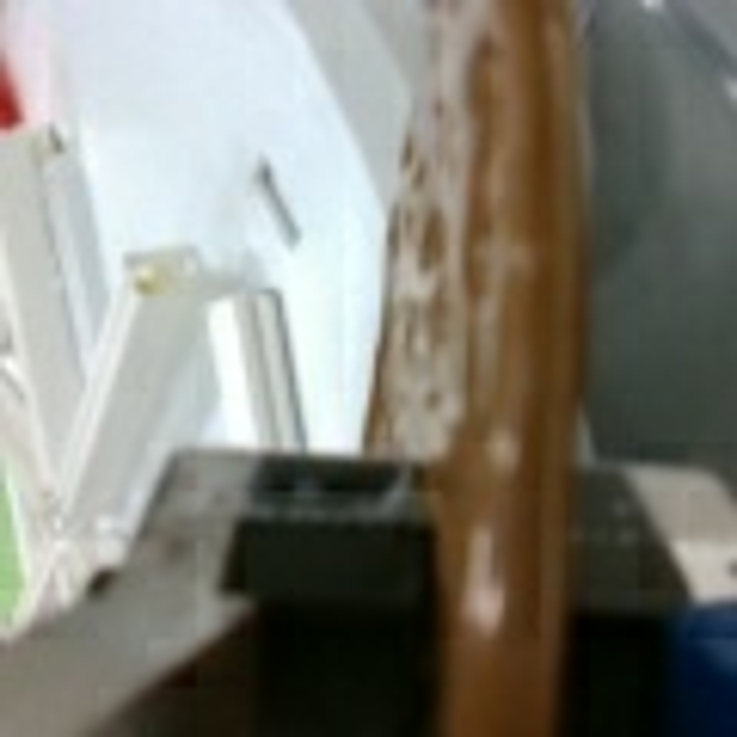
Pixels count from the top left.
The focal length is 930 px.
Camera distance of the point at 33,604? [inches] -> That's 9.4 in.
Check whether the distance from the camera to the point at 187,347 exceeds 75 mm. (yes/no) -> yes
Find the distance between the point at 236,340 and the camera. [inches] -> I'd say 5.8 in.
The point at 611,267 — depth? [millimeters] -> About 194 mm.
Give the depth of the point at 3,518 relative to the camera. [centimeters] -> It's roughly 28.5 cm from the lens.
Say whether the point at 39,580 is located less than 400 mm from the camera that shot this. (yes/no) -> yes
